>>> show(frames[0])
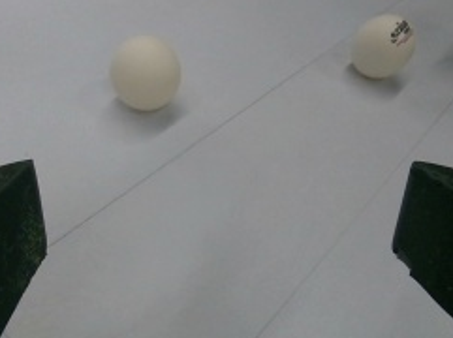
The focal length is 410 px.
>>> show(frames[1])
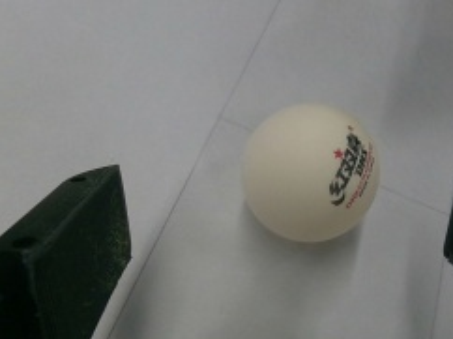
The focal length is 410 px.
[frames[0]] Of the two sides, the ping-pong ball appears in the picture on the left.
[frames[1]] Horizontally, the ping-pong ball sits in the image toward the right.
